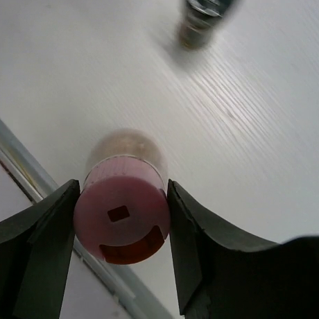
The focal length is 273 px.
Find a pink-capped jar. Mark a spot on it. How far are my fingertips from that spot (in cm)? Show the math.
Where the fingertips would meet: pixel (123, 186), depth ≈ 14.9 cm
Pink-capped jar: pixel (122, 222), depth ≈ 12.9 cm
Ahead = object depth − fingertip depth = 12.9 − 14.9 = -2.0 cm
Right of the fingertips ≈ 0.0 cm
Down from the fingertips ≈ 1.5 cm
Straight-line distance = √(ahead² + right² + down²) = √((-2.0)² + 0.0² + 1.5²) = 2.5 cm
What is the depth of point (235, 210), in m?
0.315
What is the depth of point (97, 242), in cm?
13.2
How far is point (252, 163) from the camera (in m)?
0.305
